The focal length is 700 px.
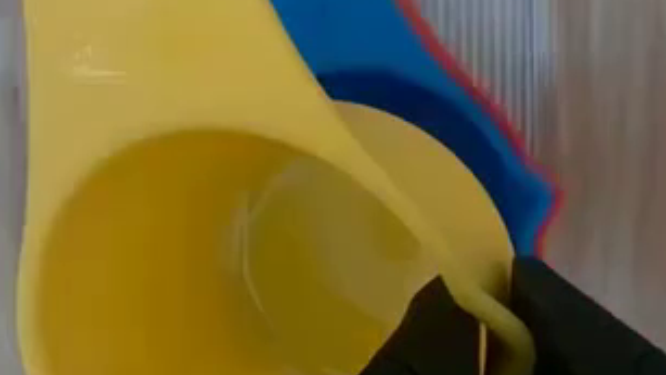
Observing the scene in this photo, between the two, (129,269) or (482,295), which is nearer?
(482,295)

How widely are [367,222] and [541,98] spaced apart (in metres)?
0.105

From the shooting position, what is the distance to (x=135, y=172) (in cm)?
11.0

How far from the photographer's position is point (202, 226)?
13.2 cm

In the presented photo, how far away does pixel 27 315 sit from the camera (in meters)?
0.113

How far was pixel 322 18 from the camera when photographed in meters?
0.159

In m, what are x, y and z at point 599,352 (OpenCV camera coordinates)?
(0.028, 0.017, 0.071)

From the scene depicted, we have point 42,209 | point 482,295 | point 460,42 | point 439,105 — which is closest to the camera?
point 482,295

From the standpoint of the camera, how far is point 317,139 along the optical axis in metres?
0.091

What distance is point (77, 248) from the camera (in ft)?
0.377

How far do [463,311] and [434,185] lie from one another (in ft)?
0.085

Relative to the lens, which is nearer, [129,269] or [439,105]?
[129,269]

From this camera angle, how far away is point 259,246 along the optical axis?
140 mm

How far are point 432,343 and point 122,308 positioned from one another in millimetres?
67

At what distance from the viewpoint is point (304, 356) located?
14.1 centimetres

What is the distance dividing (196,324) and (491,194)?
69mm

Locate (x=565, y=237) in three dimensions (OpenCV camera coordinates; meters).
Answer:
(0.074, 0.016, 0.218)

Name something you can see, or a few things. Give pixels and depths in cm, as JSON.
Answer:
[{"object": "yellow cup", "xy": [194, 239], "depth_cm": 13.2}]
